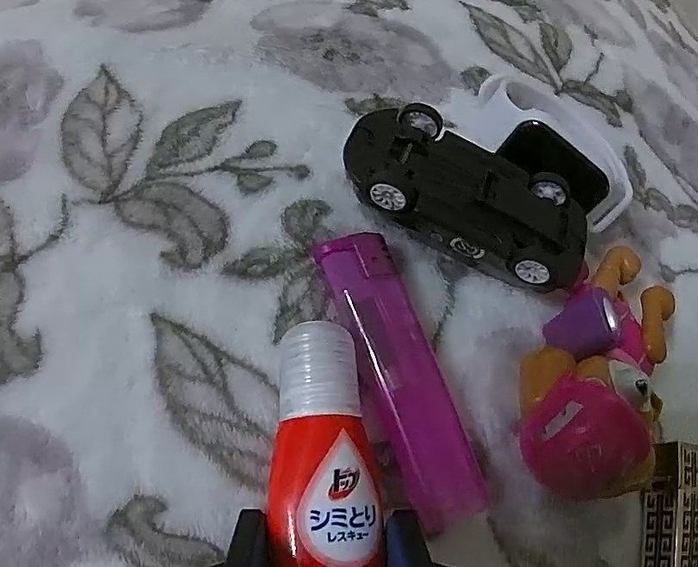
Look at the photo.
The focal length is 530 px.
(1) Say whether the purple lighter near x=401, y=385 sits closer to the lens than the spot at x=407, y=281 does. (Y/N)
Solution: Y.
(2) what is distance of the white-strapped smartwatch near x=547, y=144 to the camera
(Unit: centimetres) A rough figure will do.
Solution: 16
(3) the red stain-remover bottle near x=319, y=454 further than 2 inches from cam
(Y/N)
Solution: Y.
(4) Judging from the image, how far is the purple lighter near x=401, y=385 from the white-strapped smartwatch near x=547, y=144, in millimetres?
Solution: 91
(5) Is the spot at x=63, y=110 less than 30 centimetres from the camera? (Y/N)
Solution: Y.
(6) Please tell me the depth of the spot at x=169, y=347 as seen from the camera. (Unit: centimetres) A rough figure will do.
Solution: 13
